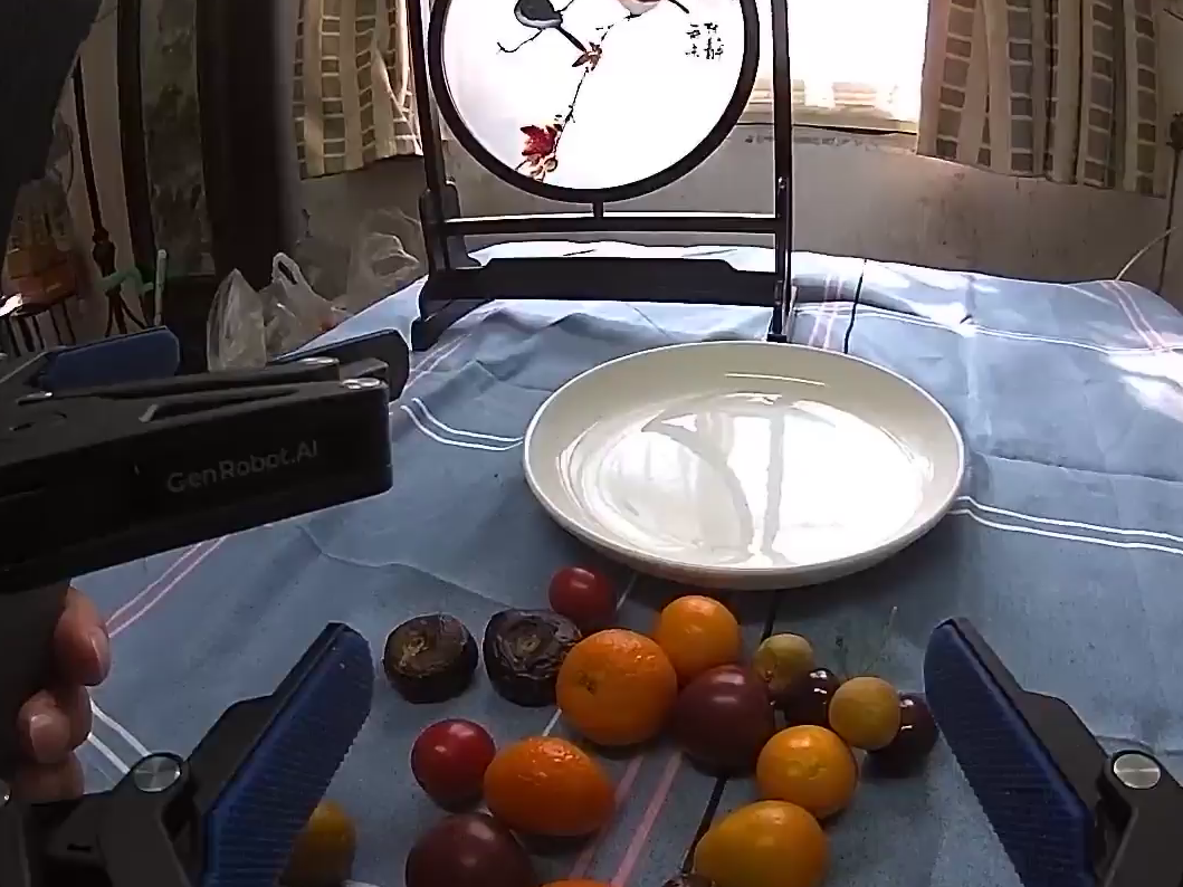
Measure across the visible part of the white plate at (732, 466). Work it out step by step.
Physical size ≈ 24.5 cm
Opposite edges: (525, 464), (963, 464)
Apparent size = 963 − 525 = 438 px
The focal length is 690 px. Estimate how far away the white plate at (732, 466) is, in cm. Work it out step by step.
Distance = focal length × physical size ÷ apparent size = 690 × 24.5 ÷ 438 = 38.6 cm
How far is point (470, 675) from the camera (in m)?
0.28
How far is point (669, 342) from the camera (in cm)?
61.3
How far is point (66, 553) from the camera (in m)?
0.08
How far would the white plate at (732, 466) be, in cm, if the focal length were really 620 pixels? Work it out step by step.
Distance = focal length × physical size ÷ apparent size = 620 × 24.5 ÷ 438 = 34.7 cm
